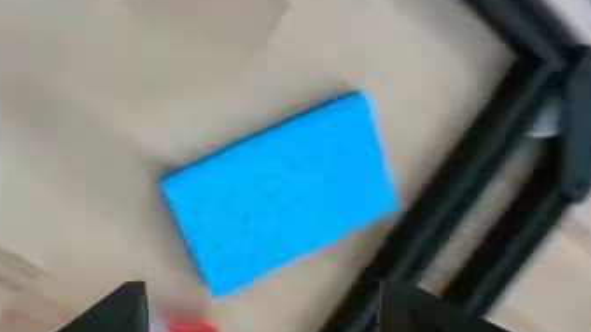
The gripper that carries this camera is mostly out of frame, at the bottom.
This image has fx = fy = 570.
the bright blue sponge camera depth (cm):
27
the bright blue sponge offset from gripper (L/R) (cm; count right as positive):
2
